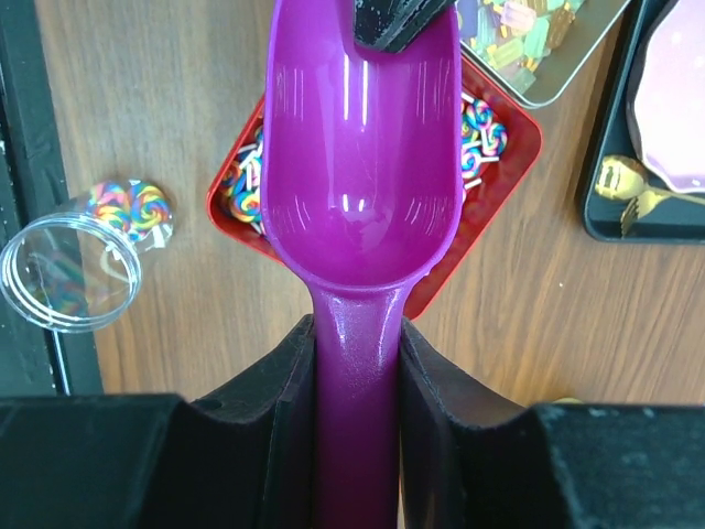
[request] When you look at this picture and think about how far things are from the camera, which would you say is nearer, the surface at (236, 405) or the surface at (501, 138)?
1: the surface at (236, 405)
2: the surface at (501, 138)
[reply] 1
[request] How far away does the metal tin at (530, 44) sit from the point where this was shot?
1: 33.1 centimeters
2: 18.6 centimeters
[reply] 1
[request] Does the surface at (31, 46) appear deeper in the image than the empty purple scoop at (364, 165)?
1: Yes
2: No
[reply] 1
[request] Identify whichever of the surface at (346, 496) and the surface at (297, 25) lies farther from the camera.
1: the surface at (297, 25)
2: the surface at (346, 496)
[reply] 1
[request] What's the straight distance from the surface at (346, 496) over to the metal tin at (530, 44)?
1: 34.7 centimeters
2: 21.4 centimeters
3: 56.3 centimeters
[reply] 1
